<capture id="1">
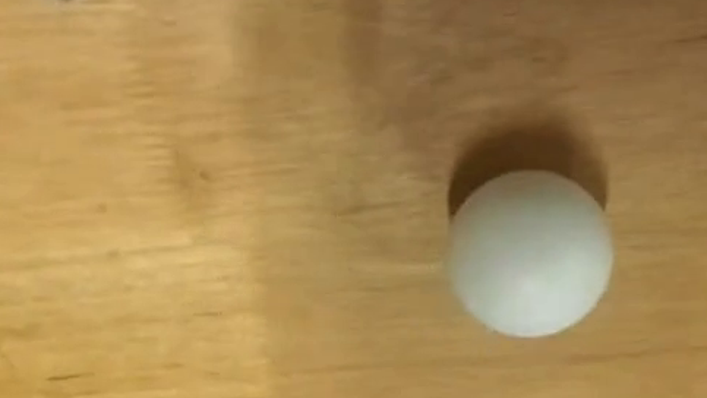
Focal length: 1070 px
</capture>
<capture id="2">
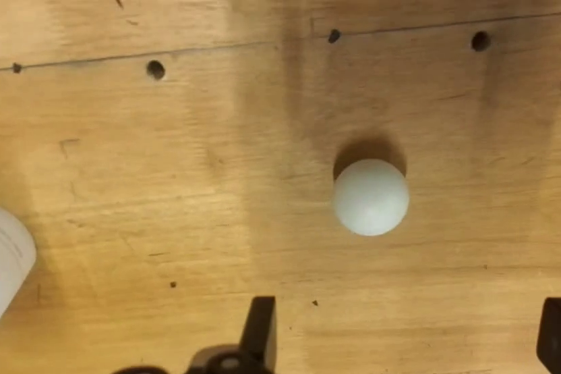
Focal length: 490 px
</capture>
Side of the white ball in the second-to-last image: right.
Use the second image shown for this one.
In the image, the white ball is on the right.
